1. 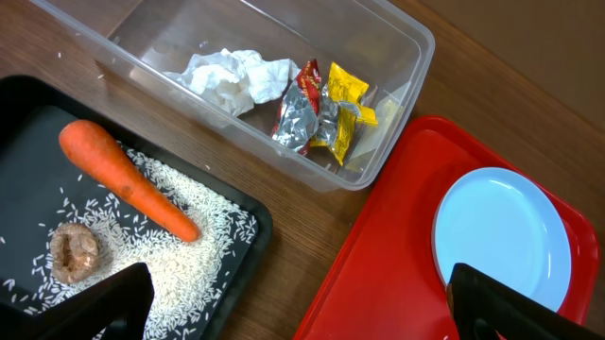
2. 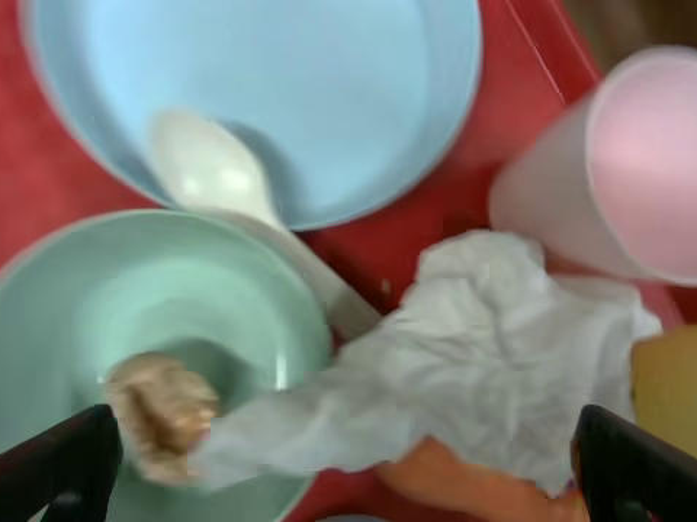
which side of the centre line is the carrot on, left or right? right
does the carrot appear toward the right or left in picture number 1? left
